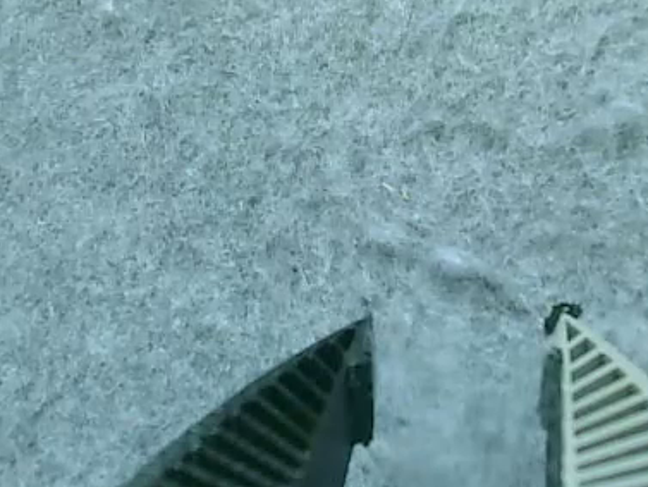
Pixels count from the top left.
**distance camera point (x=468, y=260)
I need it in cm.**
15.4 cm.

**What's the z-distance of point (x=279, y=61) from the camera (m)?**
0.185 m.

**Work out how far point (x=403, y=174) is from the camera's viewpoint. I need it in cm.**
16.5 cm.

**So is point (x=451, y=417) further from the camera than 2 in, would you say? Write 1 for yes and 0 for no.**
1

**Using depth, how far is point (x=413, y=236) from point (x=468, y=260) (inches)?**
0.5 in.

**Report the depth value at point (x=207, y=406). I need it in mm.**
176 mm.

